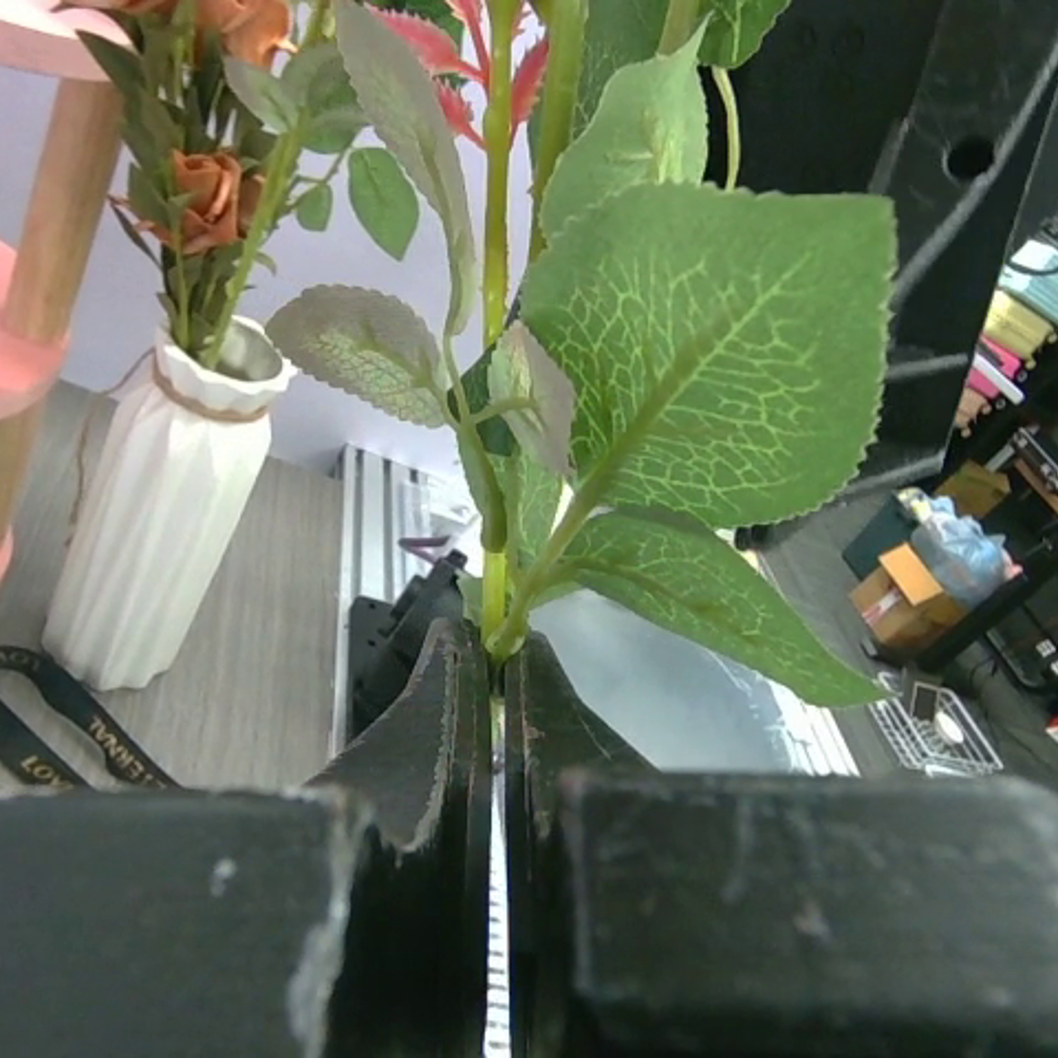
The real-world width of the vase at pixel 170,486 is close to 7.5 cm.
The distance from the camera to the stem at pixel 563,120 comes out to 11.6 cm.
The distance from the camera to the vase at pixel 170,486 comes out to 43.9 cm.
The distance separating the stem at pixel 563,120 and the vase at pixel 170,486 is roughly 37.1 cm.
